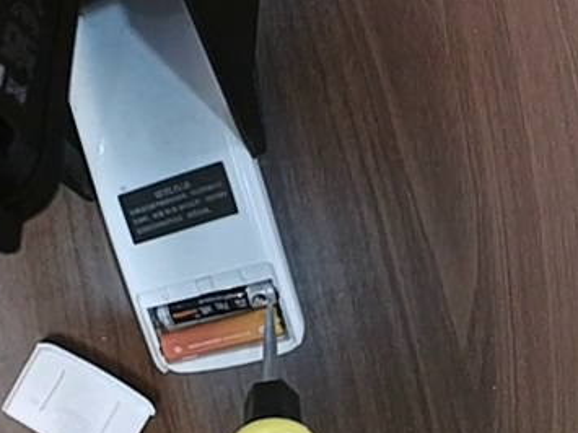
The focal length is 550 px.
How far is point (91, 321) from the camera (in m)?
0.19
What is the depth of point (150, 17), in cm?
15.8
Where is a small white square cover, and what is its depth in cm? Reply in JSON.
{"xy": [67, 399], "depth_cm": 18.6}
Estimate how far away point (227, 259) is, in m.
0.17
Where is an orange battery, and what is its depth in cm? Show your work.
Position in the image: (245, 329)
Edges: (162, 347), (265, 324)
Apparent size = sqrt((265 - 162)^2 + (347 - 324)^2) = 106 px
Real size: about 3.6 cm
Distance = focal length * real size / apparent size = 550 * 3.6 / 106 = 18.7 cm
